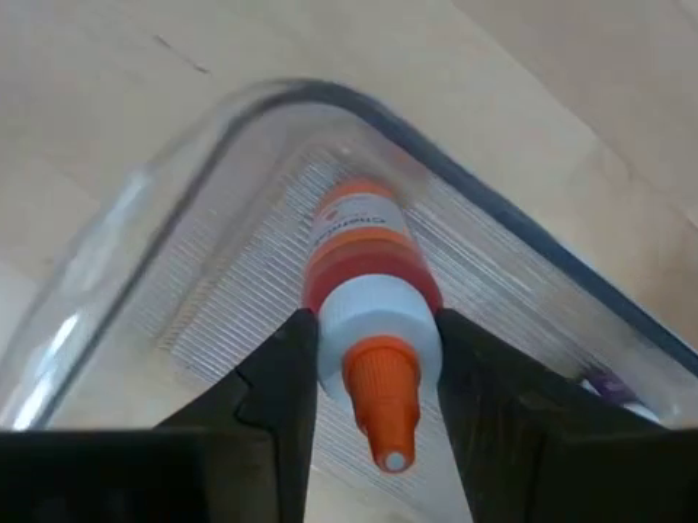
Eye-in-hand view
The cap seen at column 380, row 362 measures 11 mm across.
The estimated depth of the bottle seen at column 372, row 298 from the camera is 96 mm.
The cap seen at column 380, row 362 lies at roughly 87 mm from the camera.
